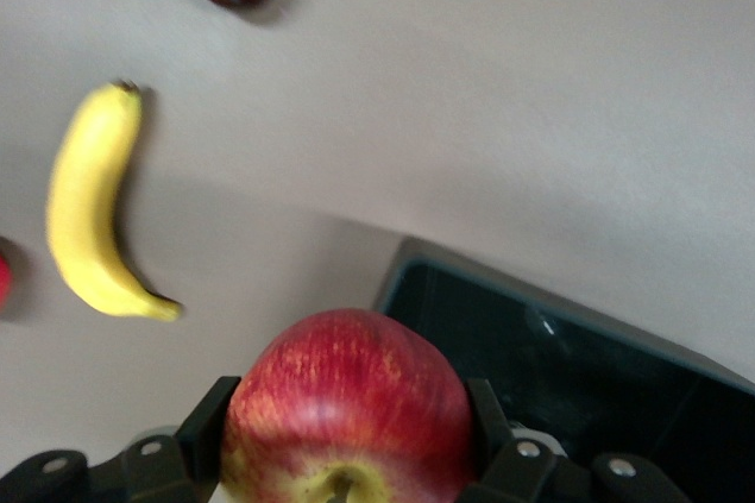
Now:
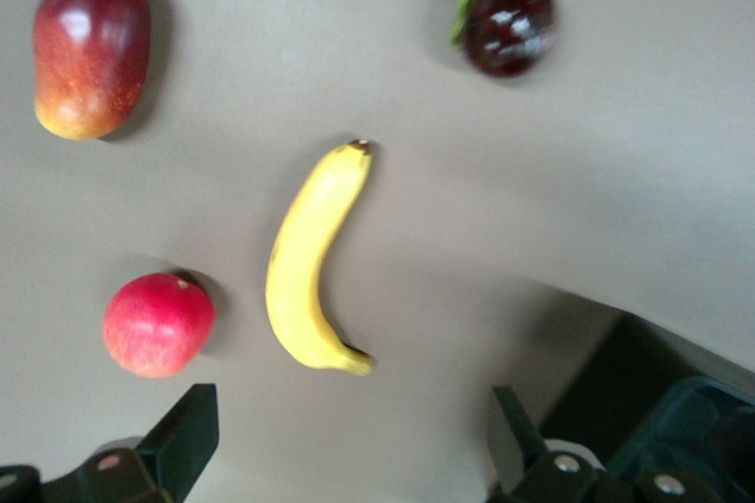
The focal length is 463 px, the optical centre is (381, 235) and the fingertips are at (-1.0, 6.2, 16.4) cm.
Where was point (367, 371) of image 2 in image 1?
[174, 317]
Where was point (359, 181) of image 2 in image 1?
[128, 121]
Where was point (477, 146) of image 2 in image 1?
[238, 81]
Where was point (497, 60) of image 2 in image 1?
out of view
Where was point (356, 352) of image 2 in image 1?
[161, 299]
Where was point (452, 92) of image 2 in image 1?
[202, 28]
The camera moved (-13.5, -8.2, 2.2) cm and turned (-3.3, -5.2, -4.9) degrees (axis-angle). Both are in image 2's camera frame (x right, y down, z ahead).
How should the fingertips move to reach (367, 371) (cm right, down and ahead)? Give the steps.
In image 1: (174, 317)
Lens distortion: small
With the camera's turn undone = (174, 317) rotated by (3.3, 5.2, 4.9) degrees = (219, 272)
Disparity in x = 219 − 367 = -148 px
Pixels from centre = 219 − 381 = -162 px
Depth = (focal length × move right − pixels from centre × move ahead) ÷ disparity = (463 × (-13.5) − (-162) × 2.2) ÷ (-148) = (-6250.5 − (-356.4)) ÷ (-148) = -5894.1 ÷ (-148) = 39.8 cm
Right of the camera = (x − centre x) × depth ÷ focal length = (367 − 381) × 39.8 ÷ 463 = -1.2 cm
Down from the camera = (y − centre y) × depth ÷ focal length = (371 − 235) × 39.8 ÷ 463 = 11.7 cm
From the fingertips = (right, down, depth) − fingertips = (-1.2, 11.7, 39.8) − (-1.0, 6.2, 16.4) = (-0.2, 5.5, 23.4) cm
Would closing now pinch that exact spot? no
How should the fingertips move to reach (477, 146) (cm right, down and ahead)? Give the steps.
In image 1: (238, 81)
Lens distortion: small
With the camera's turn undone = (238, 81) rotated by (3.3, 5.2, 4.9) degrees = (295, 45)
Disparity in x = 295 − 477 = -182 px
Pixels from centre = 295 − 381 = -86 px
Depth = (focal length × move right − pixels from centre × move ahead) ÷ disparity = (463 × (-13.5) − (-86) × 2.2) ÷ (-182) = (-6250.5 − (-189.2)) ÷ (-182) = -6061.3 ÷ (-182) = 33.3 cm
Right of the camera = (x − centre x) × depth ÷ focal length = (477 − 381) × 33.3 ÷ 463 = 6.9 cm
Down from the camera = (y − centre y) × depth ÷ focal length = (146 − 235) × 33.3 ÷ 463 = -6.4 cm
From the fingertips = (right, down, depth) − fingertips = (6.9, -6.4, 33.3) − (-1.0, 6.2, 16.4) = (7.9, -12.6, 16.9) cm
Would closing now pinch that exact spot? no
